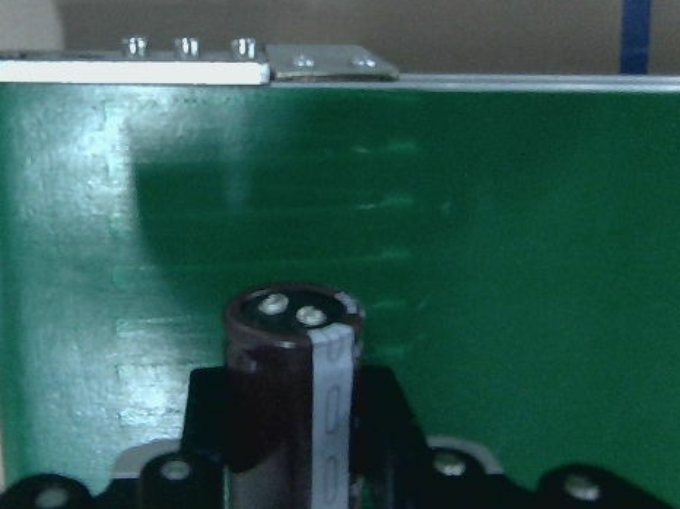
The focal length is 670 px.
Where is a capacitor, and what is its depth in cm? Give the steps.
Position in the image: (294, 333)
Edges: (228, 399), (352, 399)
Size in the image = 352 - 228 = 124 px
True size ≈ 2.7 cm
Depth = focal length · true size / size in the image = 670 · 2.7 / 124 = 14.6 cm
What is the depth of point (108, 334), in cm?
19.0
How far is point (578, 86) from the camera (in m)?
0.171
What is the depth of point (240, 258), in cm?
18.4
